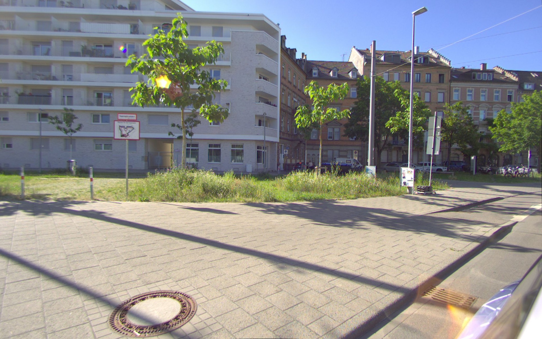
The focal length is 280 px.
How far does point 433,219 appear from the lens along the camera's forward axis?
744 centimetres

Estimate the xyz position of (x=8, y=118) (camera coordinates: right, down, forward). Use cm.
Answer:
(-3072, -541, 3321)

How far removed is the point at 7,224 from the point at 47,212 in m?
1.16

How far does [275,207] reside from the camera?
8089 millimetres

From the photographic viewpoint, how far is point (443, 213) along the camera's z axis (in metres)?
8.54

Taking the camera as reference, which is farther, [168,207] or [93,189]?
[93,189]

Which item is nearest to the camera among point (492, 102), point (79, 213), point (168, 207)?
point (79, 213)

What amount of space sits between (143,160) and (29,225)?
102 feet

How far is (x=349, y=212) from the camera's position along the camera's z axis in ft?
25.6

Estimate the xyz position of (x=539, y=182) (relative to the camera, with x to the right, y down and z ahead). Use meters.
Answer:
(22.97, 1.30, 23.65)

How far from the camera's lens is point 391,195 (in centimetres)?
1196

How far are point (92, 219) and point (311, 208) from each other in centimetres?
546

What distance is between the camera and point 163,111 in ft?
110

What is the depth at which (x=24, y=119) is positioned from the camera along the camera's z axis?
33.3 meters

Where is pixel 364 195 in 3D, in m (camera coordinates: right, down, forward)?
(3.95, 1.13, 11.38)

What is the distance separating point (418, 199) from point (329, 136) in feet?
131

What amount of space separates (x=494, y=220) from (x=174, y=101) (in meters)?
10.5

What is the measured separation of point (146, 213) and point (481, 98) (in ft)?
204

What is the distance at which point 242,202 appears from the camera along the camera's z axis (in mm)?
8689

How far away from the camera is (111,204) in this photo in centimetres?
761

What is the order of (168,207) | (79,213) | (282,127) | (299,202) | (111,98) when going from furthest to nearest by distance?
1. (282,127)
2. (111,98)
3. (299,202)
4. (168,207)
5. (79,213)

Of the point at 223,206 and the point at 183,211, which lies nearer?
the point at 183,211

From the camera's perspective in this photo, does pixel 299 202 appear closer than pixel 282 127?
Yes
